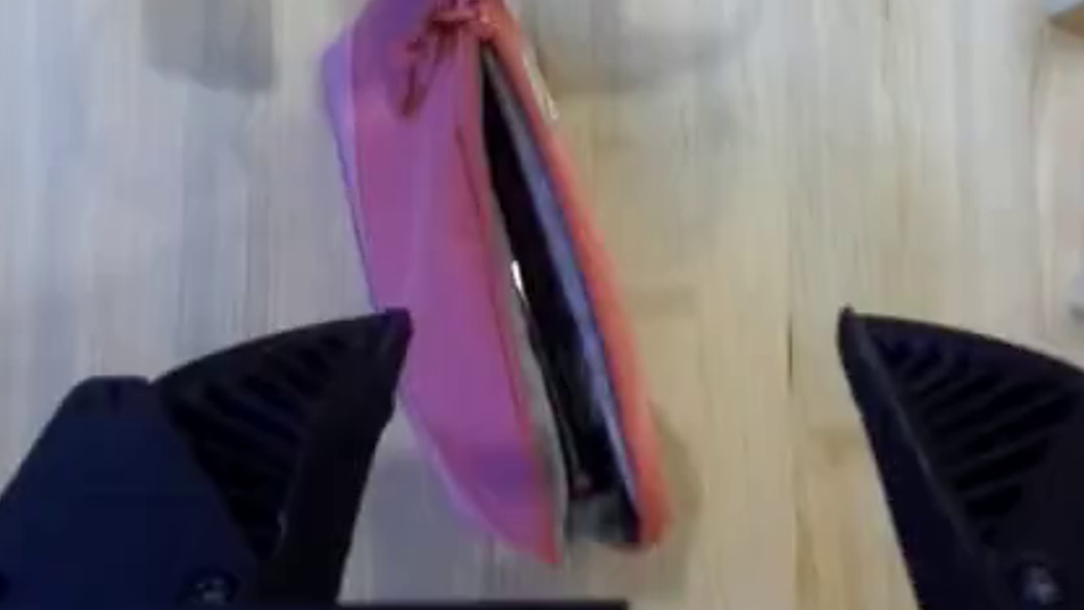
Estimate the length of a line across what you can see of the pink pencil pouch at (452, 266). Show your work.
Real span ~ 8.1 cm
Edge pixels: (373, 291), (592, 224)
Span in the image = sqrt((592 - 373)**2 + (291 - 224)**2) = 229 px
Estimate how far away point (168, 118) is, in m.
0.358
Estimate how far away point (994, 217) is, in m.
0.465
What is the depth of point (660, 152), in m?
0.417
